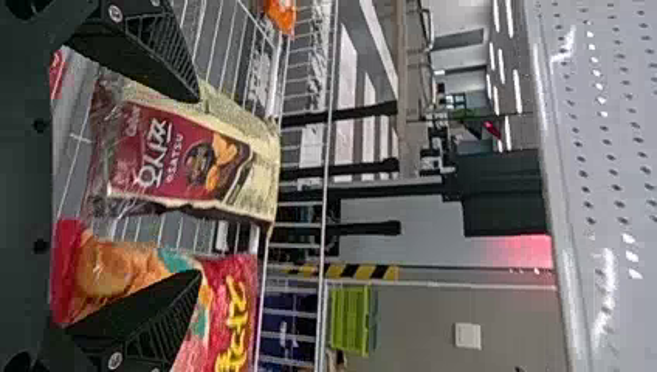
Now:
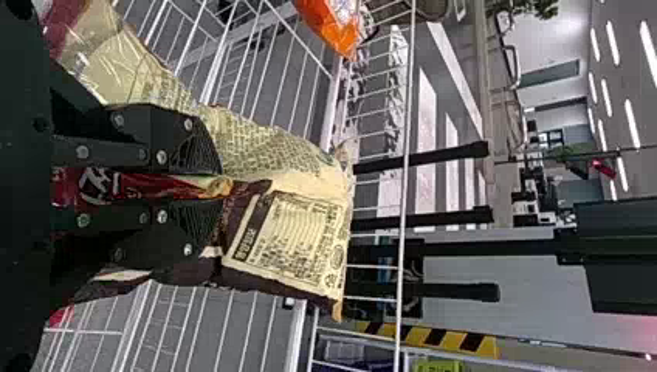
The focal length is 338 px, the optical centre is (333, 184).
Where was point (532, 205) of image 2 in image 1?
[437, 160]
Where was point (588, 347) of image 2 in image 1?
[462, 267]
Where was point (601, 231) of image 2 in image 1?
[473, 176]
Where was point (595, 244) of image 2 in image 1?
[468, 185]
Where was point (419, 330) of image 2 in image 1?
[335, 267]
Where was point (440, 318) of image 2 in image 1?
[353, 252]
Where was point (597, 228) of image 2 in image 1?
[470, 172]
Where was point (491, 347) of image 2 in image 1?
[394, 274]
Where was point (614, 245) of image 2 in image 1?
[480, 186]
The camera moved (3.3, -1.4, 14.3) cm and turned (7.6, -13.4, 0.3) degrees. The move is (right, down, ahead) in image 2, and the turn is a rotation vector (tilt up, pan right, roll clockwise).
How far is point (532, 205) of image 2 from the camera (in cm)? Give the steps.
Same point in image 1: (437, 160)
Lens distortion: small
With the camera's turn undone = (437, 160) rotated by (-7.6, 13.4, -0.3) degrees = (532, 204)
Shift in y = 204 - 205 = -1 px, too small to triangulate
Depth by eye ≈ 770.5 cm
